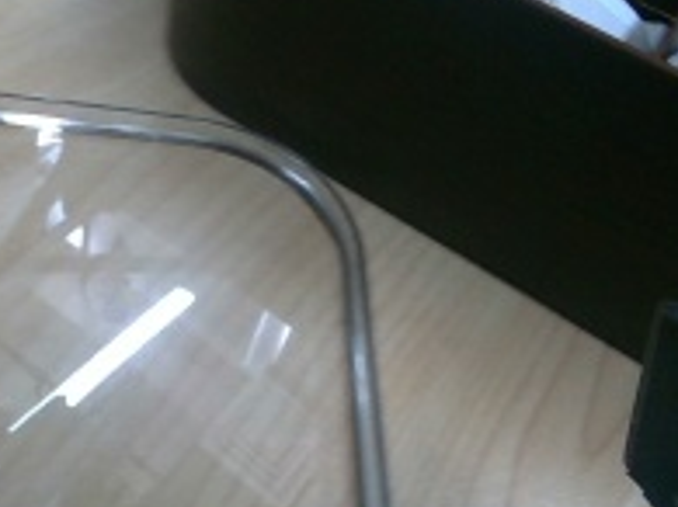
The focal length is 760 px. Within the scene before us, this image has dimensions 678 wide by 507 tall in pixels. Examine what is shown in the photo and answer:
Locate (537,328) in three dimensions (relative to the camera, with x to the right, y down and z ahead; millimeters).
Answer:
(45, 18, 181)

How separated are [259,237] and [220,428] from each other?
5.1cm

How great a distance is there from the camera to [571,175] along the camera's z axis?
16.1cm

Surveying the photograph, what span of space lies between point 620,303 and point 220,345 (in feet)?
0.288

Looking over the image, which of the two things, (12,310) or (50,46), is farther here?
(50,46)

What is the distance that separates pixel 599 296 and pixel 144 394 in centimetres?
10.2

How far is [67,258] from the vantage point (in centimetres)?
16.1

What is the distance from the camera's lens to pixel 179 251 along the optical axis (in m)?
0.169

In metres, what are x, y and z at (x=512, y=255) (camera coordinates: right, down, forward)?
(0.039, 0.001, 0.181)

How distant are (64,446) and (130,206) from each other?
6.3 centimetres

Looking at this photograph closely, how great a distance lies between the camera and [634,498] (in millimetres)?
157

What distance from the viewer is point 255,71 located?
0.188 m

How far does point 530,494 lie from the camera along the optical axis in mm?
152

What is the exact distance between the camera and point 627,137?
0.151m

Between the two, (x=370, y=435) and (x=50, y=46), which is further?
(x=50, y=46)

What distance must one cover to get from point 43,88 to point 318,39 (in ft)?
0.247

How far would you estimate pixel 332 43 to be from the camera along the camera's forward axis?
0.566ft

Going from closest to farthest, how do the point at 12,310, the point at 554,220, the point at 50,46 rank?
1. the point at 12,310
2. the point at 554,220
3. the point at 50,46

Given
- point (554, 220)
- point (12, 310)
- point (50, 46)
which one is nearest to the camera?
point (12, 310)

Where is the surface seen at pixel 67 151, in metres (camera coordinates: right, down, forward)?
(-0.067, -0.025, 0.182)

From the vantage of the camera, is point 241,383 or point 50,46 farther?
point 50,46

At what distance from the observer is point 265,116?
0.641 feet

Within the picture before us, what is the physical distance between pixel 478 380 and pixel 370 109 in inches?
2.58
